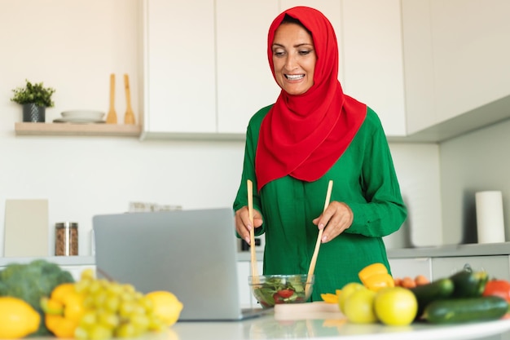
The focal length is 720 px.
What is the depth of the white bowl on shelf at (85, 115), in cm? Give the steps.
Edges: (60, 113), (104, 116)
Real size ≈ 22.7 cm
Apparent size = √((104 - 60)² + (116 - 113)²) = 44 px
Distance from the camera = focal length × real size / apparent size = 720 × 22.7 / 44 = 371.5 cm
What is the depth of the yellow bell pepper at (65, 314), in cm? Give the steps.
Edges: (62, 283), (62, 338)
Real size ≈ 8.4 cm
Apparent size = 338 - 283 = 55 px
Distance from the camera = focal length × real size / apparent size = 720 × 8.4 / 55 = 110.0 cm
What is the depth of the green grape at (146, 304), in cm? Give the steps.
Edges: (141, 297), (152, 310)
Real size ≈ 2.6 cm
Apparent size = √((152 - 141)² + (310 - 297)²) = 17 px
Distance from the camera = focal length × real size / apparent size = 720 × 2.6 / 17 = 110.1 cm
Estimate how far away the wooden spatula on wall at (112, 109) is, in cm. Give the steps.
Edges: (111, 73), (111, 123)
Real size ≈ 27.1 cm
Apparent size = 123 - 73 = 50 px
Distance from the camera = focal length × real size / apparent size = 720 × 27.1 / 50 = 390.2 cm
